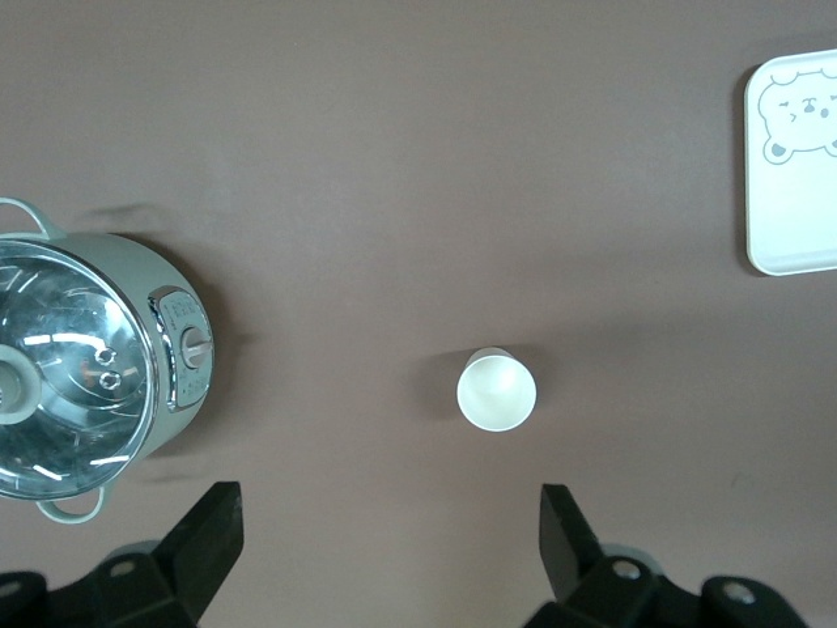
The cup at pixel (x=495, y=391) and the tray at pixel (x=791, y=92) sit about 434 millimetres from each other.
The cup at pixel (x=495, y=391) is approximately 76 millimetres in width.
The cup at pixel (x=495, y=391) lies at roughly 517 millimetres from the camera.
